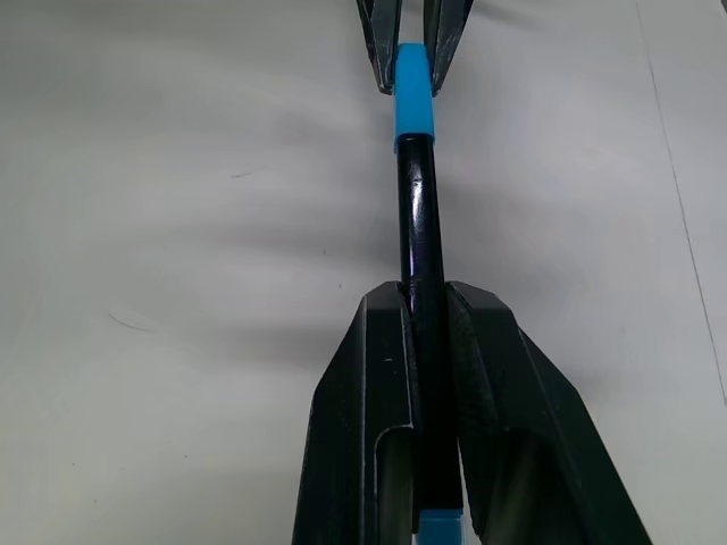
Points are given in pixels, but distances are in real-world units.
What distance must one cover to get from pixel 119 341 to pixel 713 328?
290mm

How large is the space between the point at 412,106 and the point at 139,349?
0.12 m

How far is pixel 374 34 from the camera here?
119 millimetres

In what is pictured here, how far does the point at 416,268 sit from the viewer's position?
93 millimetres

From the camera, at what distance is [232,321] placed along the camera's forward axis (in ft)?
0.55

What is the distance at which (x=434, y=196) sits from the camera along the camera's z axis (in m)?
0.10

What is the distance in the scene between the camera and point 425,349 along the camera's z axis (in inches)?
3.29

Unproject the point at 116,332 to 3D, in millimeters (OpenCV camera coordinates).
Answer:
(-83, 21, 154)

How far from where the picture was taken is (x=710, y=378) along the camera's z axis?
238 mm

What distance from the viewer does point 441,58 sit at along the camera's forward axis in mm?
120

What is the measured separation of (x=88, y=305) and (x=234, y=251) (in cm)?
5.4

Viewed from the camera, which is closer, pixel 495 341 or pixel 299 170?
pixel 495 341

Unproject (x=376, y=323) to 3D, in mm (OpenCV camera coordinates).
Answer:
(3, 8, 73)

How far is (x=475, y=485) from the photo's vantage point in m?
0.07

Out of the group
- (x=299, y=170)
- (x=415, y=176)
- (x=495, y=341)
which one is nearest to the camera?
(x=495, y=341)

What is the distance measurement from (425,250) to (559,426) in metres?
0.04

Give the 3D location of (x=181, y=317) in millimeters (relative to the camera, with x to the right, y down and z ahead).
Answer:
(-64, 16, 162)

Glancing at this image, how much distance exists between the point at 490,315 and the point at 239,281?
0.12 metres

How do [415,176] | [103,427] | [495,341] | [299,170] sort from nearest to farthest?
1. [495,341]
2. [415,176]
3. [103,427]
4. [299,170]

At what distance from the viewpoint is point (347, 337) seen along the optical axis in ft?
0.24

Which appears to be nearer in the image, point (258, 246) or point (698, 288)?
point (258, 246)

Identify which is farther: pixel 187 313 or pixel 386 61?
pixel 187 313
